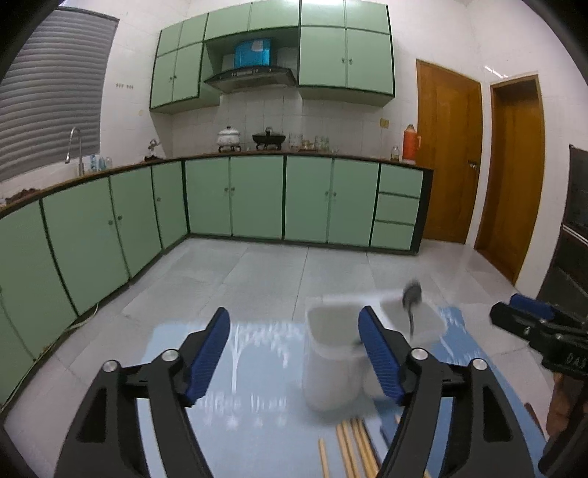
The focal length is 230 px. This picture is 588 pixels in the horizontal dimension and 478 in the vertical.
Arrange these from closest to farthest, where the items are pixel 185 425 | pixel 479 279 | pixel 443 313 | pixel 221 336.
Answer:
1. pixel 185 425
2. pixel 221 336
3. pixel 443 313
4. pixel 479 279

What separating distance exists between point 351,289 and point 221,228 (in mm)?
1253

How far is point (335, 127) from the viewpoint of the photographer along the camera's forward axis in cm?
193.0

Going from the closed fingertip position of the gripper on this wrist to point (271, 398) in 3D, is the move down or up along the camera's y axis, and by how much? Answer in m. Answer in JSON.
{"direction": "down", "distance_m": 0.149}

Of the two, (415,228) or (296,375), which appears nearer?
(296,375)

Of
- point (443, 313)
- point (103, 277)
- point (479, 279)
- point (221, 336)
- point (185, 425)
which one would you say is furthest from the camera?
point (479, 279)

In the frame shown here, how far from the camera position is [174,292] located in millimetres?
1237

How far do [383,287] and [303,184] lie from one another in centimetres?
96.2

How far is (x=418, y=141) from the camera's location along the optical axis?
1535mm

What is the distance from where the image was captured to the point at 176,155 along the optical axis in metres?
2.231

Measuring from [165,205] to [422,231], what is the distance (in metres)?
2.144

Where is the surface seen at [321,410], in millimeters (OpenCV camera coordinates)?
(33, 193, 220)

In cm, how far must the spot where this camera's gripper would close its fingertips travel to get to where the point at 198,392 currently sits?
7.6

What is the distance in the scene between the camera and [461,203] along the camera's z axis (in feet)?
6.581

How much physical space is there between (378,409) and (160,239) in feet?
5.982

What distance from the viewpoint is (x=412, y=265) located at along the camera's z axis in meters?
1.650

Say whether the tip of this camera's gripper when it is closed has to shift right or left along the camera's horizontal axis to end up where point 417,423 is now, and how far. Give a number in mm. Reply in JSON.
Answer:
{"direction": "right", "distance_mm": 35}

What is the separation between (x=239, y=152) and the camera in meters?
1.681

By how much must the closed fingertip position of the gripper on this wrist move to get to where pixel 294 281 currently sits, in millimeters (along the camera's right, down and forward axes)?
(3, 164, 1302)

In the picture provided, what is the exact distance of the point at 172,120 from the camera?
2.058 meters

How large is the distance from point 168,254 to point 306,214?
121.4 cm

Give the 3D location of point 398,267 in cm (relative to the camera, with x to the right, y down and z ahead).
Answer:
(81.7, 13.7, 162.7)

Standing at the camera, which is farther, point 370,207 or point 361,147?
point 361,147

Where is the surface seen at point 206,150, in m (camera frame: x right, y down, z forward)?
(-0.967, -1.092, 2.182)

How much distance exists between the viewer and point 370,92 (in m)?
1.394

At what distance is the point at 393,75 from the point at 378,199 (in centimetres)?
108.9

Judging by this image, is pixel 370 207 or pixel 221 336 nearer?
pixel 221 336
